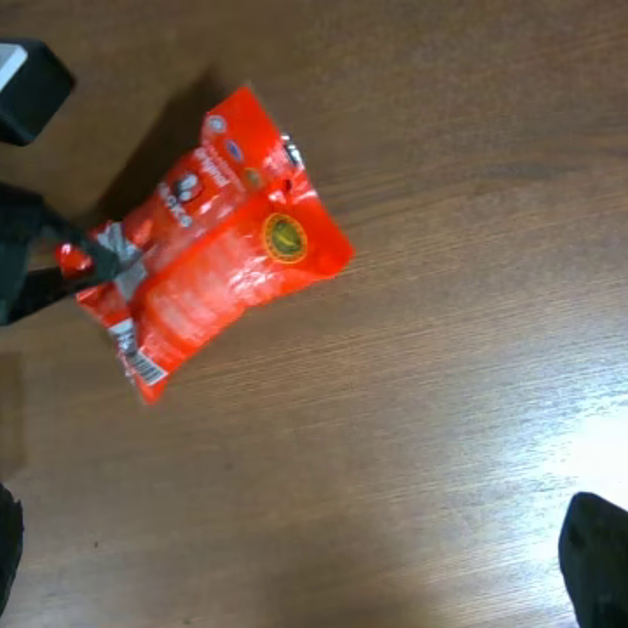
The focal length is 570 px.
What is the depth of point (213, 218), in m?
0.310
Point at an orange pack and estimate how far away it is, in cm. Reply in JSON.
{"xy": [232, 238], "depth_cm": 31.0}
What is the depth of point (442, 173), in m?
0.341
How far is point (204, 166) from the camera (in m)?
0.308
